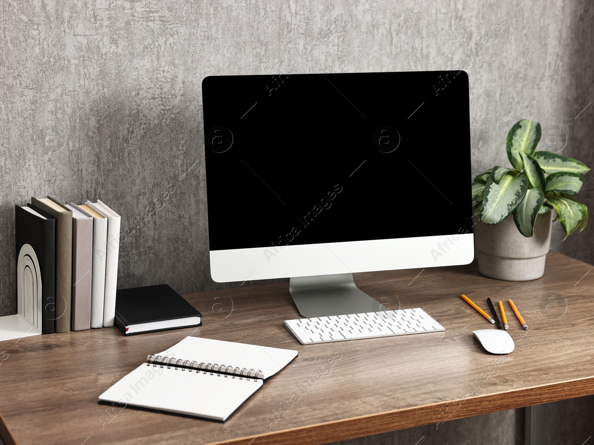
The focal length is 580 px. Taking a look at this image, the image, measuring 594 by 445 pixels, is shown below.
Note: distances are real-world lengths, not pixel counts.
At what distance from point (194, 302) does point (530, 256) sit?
811mm

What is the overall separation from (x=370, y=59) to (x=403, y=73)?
290 millimetres

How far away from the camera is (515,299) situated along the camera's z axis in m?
1.31

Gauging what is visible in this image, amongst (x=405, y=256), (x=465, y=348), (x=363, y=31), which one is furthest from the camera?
(x=363, y=31)

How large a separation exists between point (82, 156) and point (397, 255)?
73 cm

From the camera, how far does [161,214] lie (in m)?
1.39

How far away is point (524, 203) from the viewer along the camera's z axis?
137 centimetres

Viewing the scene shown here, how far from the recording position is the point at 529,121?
4.89ft

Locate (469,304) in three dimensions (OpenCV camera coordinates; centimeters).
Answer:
(38, 18, 127)

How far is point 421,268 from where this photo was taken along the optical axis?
1536 millimetres

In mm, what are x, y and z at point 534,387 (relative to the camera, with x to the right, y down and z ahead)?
(368, 256, 901)

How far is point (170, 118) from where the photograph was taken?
1.36 metres

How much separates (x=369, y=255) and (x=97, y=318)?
565 mm

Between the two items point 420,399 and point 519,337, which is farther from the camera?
point 519,337

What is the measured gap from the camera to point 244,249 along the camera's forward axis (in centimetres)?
118

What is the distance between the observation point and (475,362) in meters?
0.99

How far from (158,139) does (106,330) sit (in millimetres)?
459

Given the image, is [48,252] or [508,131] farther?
[508,131]

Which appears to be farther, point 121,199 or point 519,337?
point 121,199

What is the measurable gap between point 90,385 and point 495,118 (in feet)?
4.20

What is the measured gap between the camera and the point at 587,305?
126 cm

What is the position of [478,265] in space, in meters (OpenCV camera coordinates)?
(0.47, 0.11, 1.50)

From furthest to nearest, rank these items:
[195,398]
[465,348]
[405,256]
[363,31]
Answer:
[363,31]
[405,256]
[465,348]
[195,398]
